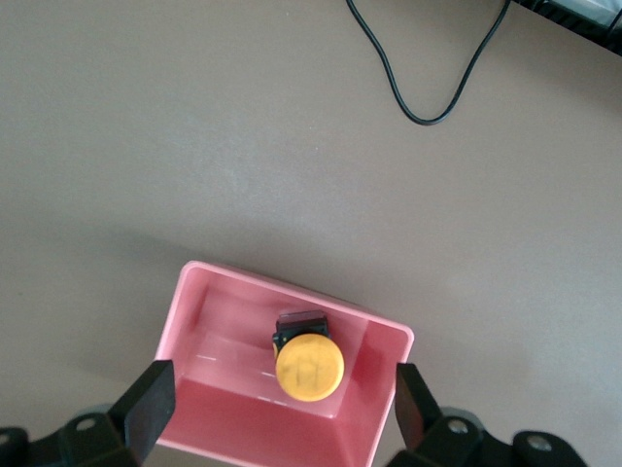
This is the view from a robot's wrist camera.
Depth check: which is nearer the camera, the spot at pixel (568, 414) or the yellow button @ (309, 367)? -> The yellow button @ (309, 367).
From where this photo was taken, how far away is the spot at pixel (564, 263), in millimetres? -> 311 millimetres.
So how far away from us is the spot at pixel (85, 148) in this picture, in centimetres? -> 27 centimetres.
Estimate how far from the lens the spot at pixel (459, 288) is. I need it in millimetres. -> 303 millimetres.
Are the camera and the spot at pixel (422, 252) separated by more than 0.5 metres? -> No.
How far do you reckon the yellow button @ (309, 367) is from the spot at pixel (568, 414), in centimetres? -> 26 centimetres.
